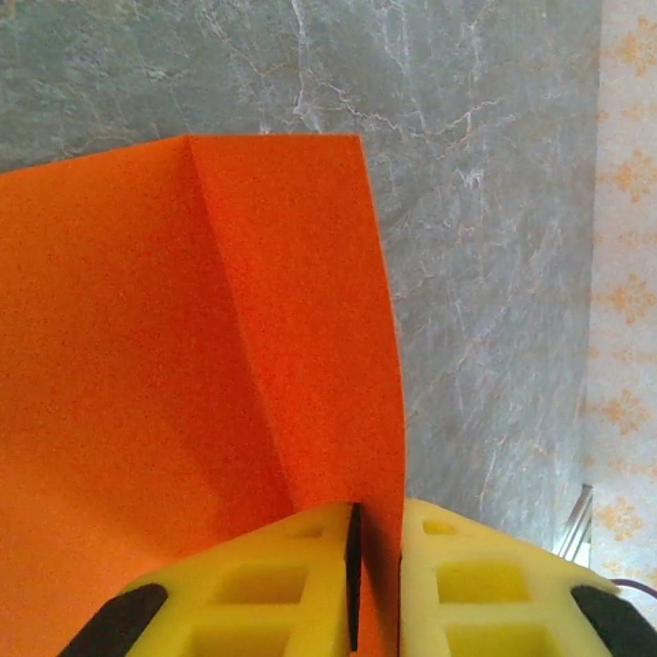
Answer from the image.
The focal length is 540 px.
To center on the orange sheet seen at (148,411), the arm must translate left.
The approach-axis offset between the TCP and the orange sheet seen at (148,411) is 31 millimetres.
